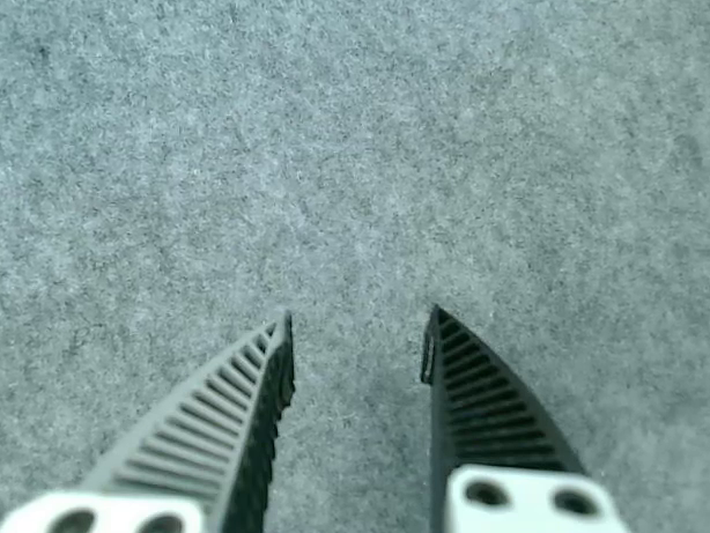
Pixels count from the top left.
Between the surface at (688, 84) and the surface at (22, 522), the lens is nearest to the surface at (22, 522).
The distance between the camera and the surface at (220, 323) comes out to 210 mm.
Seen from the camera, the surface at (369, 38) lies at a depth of 236 mm.
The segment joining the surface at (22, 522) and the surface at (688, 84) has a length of 308 mm.
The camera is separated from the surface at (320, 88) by 229 mm.
